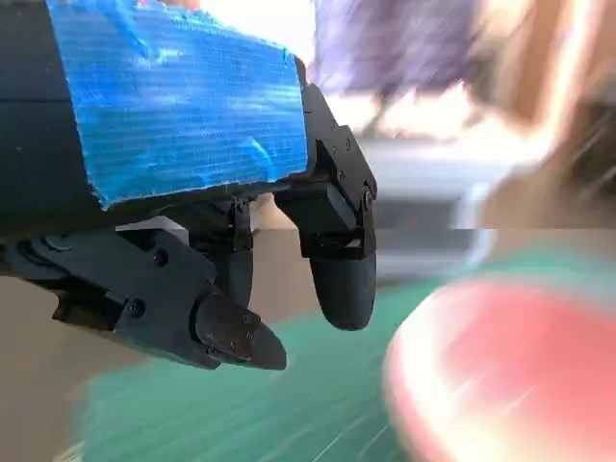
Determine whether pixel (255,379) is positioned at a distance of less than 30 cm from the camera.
No
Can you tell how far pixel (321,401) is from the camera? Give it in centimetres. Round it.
Around 37 cm
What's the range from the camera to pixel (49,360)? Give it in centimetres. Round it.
Around 42 cm
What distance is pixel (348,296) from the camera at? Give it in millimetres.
Around 158 mm
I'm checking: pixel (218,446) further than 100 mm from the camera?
Yes
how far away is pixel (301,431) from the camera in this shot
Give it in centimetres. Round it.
Around 34 cm
